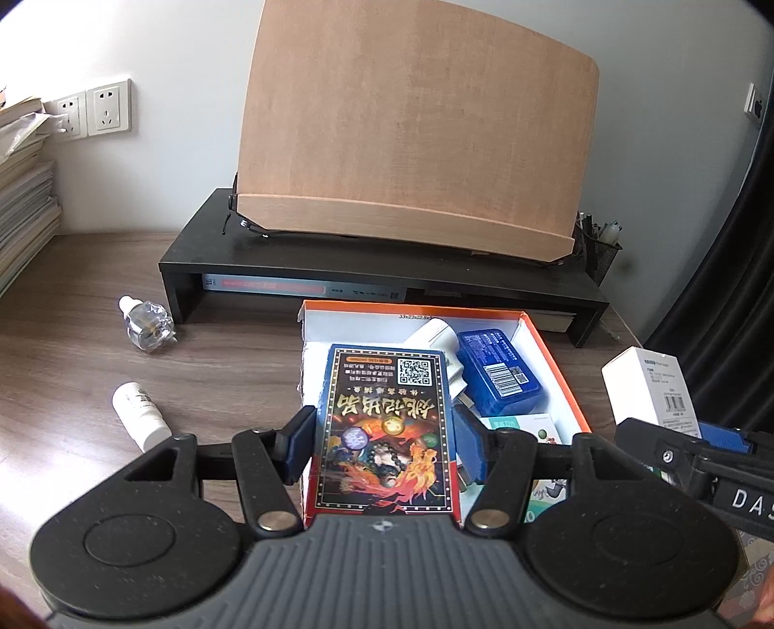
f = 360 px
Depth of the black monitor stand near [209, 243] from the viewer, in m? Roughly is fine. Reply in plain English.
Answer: I'd say 0.32 meters.
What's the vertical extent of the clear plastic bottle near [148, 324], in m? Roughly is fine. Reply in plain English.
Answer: Its top is 0.03 meters up.
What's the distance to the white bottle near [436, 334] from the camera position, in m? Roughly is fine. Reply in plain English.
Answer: 0.30 meters from the camera.
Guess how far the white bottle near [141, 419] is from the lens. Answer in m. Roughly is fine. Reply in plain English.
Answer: Roughly 0.22 meters.
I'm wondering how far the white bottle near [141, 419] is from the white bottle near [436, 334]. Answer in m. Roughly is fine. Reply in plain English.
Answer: About 0.25 meters.
